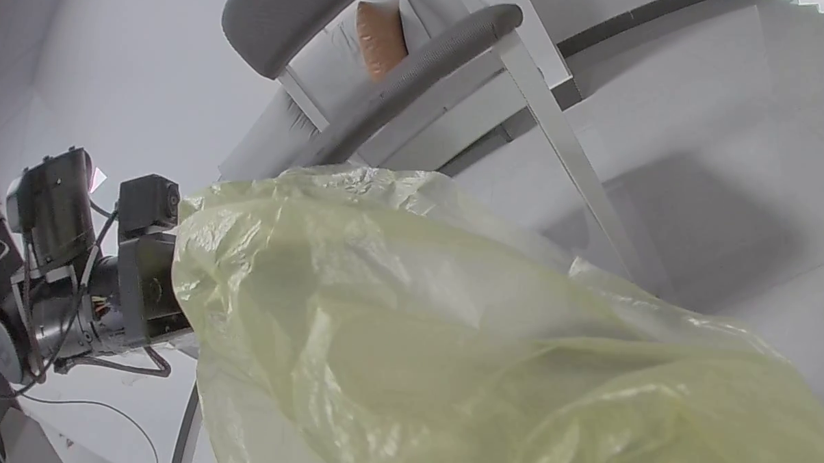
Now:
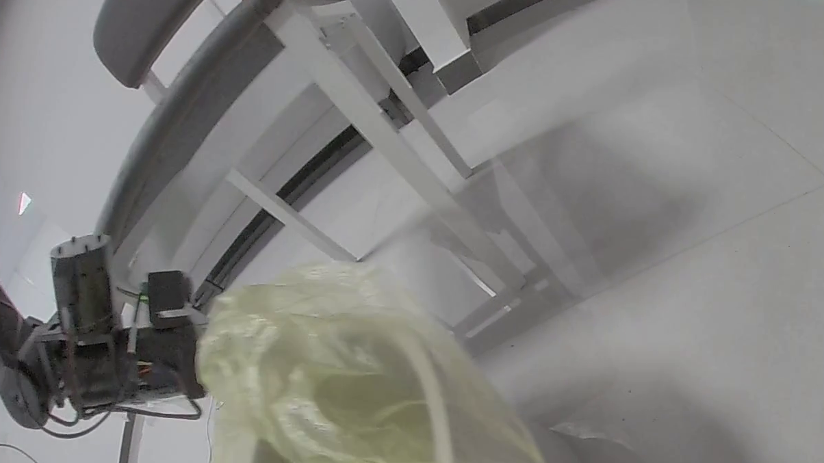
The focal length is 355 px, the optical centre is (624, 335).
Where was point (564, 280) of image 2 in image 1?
[692, 295]
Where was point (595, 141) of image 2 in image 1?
[706, 172]
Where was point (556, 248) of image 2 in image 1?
[681, 267]
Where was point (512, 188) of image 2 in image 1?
[631, 211]
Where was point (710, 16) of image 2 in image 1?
[794, 54]
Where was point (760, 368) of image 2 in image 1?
out of view
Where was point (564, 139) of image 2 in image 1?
[676, 168]
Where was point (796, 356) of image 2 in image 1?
out of view
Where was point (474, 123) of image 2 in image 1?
[580, 147]
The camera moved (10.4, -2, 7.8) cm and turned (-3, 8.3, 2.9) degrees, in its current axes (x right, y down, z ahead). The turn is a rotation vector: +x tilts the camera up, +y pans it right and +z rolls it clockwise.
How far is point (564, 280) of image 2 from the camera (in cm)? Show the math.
Same point in image 1: (692, 295)
Lens distortion: small
With the camera's turn undone = (692, 295) rotated by (3, -8.3, -2.9) degrees = (638, 275)
Disparity in x = 638 - 564 = 74 px
Pixels from centre = 638 - 624 = 14 px
Depth = (focal length * move right - pixels from centre * move ahead) / disparity = (355 * 10.4 - 14 * 7.8) / 74 = (3692 - 109.2) / 74 = 3582.8 / 74 = 48.4 cm
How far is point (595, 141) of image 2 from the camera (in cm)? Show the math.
Same point in image 1: (706, 172)
Lens distortion: too large to triangulate
Depth by eye ~ 60.4 cm
